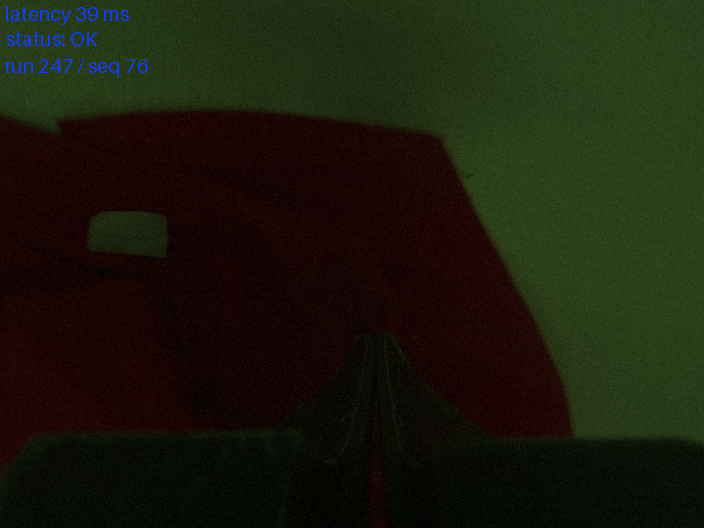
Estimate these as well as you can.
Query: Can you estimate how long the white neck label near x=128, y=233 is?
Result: I'd say 2.9 cm.
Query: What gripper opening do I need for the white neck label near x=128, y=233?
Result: About 1.6 cm, judging by the image.
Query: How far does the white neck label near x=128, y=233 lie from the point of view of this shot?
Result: It's about 18.1 cm away.
